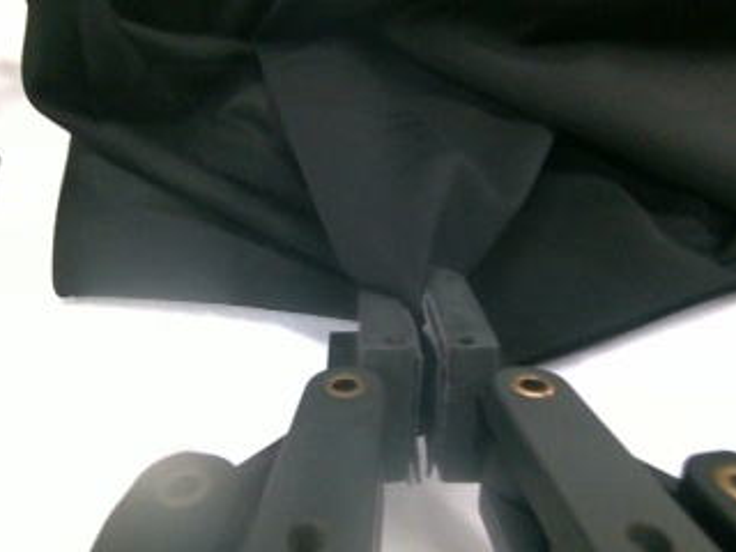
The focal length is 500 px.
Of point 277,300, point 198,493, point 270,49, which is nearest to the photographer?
point 198,493

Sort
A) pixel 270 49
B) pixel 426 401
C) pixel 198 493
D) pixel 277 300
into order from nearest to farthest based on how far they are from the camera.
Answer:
pixel 198 493 → pixel 426 401 → pixel 277 300 → pixel 270 49

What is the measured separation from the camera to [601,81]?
0.16 metres

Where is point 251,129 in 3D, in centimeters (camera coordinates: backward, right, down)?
(-15.6, -3.7, -4.6)

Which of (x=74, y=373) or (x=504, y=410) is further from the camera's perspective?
(x=74, y=373)

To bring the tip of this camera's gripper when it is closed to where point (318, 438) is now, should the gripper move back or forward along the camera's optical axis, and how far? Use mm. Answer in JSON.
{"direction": "back", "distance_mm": 52}

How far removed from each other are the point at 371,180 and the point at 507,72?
2.62 inches

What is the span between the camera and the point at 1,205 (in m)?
0.15

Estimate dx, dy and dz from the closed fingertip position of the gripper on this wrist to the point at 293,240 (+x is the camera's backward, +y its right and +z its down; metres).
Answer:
(-0.011, -0.026, -0.017)

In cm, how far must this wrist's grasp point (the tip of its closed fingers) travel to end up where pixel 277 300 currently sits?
2.8

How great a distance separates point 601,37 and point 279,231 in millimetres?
129

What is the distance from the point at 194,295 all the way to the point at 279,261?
0.071ft

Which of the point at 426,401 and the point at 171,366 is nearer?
the point at 426,401

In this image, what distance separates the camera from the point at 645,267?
0.12 meters

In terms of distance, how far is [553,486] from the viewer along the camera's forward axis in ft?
0.18

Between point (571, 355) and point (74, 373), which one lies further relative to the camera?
point (74, 373)

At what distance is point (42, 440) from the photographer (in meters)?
0.11

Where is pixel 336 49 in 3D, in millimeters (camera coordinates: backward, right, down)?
(-174, -11, -79)

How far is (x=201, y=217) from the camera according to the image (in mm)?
134

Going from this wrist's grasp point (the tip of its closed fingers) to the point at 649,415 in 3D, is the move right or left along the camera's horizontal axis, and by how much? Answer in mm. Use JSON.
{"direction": "right", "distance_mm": 57}

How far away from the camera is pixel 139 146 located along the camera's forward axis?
5.76 inches

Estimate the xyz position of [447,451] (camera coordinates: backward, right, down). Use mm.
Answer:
(-79, 12, 28)

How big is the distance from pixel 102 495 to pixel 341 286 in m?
0.07

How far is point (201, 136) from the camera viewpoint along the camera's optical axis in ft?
0.51

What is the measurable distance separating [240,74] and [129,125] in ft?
0.13

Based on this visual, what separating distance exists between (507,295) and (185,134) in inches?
4.30

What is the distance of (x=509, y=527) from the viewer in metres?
0.07
